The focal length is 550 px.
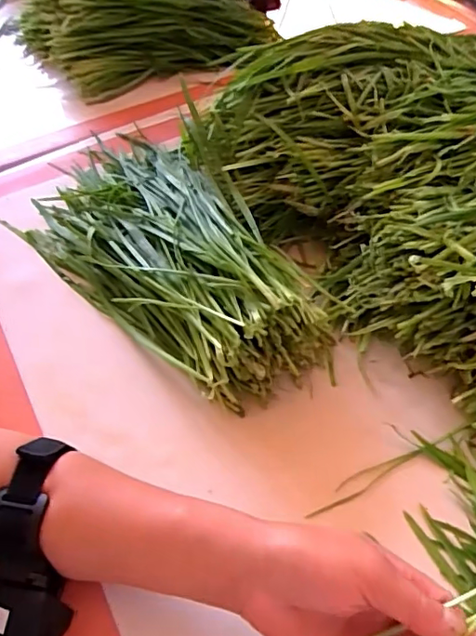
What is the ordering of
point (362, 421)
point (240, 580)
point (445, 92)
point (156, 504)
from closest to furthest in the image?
1. point (240, 580)
2. point (156, 504)
3. point (362, 421)
4. point (445, 92)

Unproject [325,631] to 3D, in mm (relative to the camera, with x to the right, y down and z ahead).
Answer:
(47, 168, 293)

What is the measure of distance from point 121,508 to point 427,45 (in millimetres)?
513

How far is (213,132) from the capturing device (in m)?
0.511

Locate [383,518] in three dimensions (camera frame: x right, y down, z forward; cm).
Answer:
(10.0, 13.7, 37.7)

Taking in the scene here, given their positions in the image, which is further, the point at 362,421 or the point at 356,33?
the point at 356,33

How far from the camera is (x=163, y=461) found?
40.2 cm

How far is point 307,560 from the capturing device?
11.14 inches

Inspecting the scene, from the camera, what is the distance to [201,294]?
1.361 ft

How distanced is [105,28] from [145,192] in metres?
0.279

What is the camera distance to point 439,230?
1.299ft

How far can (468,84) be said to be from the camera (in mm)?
505

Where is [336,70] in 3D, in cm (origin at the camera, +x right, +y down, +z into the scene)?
(8.9, -22.6, 50.1)

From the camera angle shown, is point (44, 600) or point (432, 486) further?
point (432, 486)

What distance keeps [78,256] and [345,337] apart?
250 millimetres

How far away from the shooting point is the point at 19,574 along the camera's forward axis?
1.044 ft

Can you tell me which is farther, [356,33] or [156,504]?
[356,33]

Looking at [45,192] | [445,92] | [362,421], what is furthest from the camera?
[45,192]

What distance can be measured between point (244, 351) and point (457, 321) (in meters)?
0.164

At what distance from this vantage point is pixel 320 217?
503mm

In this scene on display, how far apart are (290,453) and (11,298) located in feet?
0.936

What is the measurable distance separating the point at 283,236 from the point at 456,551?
0.294 m

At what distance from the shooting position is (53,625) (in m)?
0.310
